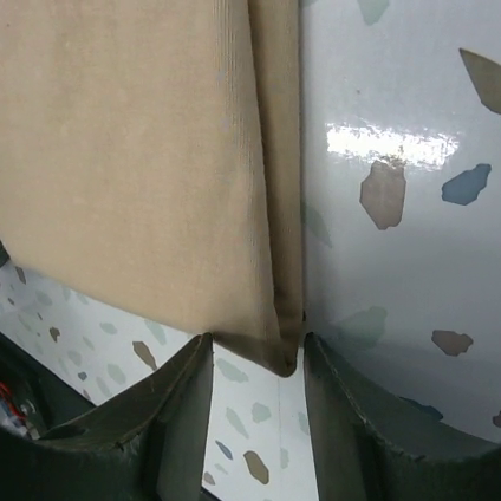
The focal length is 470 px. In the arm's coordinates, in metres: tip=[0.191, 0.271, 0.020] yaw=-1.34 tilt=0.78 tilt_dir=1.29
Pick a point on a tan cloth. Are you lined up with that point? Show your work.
Tan cloth: at (125, 130)
Spot straight below the gripper: (258, 346)
Error right in the image ≈ -0.048 m
Error up in the image ≈ 0.062 m
Image right, in the arm's axes = (cos(yaw), sin(yaw)) = (cos(-1.34), sin(-1.34)) = (0.229, -0.973)
Image up, in the arm's axes = (-sin(yaw), cos(yaw)) = (0.973, 0.229)
Move = error right × image right + error up × image up = -0.048 × (0.229, -0.973) + 0.062 × (0.973, 0.229) = (0.049, 0.061) m
New position = tip + move = (0.191, 0.271) + (0.049, 0.061) = (0.240, 0.332) m
Distance to move = √(0.049² + 0.061²) = 0.078 m
Lined up (within 0.02 m)? 0.078 ≥ 0.02, so no
